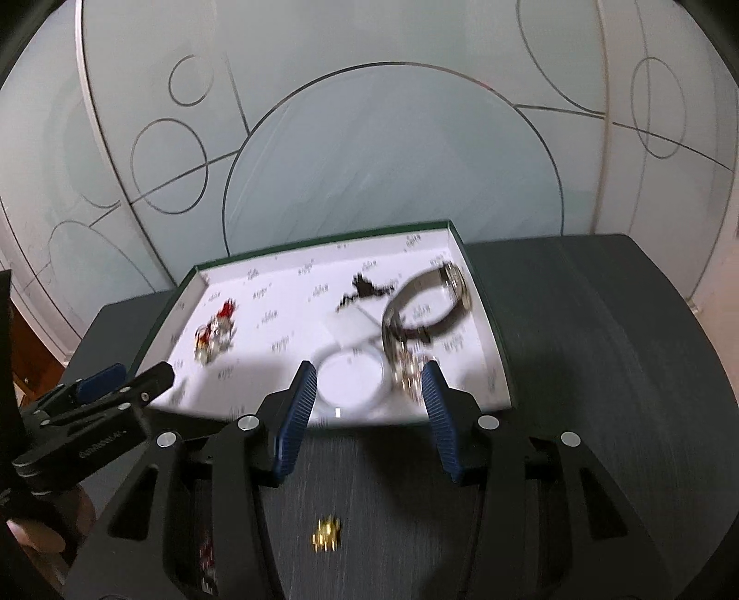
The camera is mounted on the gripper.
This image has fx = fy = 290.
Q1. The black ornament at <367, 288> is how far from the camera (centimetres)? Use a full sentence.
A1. The depth of the black ornament at <367, 288> is 27.4 cm.

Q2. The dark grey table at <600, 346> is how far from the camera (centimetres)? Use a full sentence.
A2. The depth of the dark grey table at <600, 346> is 18.1 cm.

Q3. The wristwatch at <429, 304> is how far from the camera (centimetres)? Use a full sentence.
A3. The depth of the wristwatch at <429, 304> is 25.1 cm.

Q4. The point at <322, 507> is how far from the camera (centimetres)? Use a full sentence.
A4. The depth of the point at <322, 507> is 14.1 cm.

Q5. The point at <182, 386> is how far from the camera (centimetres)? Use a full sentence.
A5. The depth of the point at <182, 386> is 22.7 cm.

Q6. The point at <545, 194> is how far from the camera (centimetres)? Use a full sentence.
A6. The depth of the point at <545, 194> is 31.3 cm.

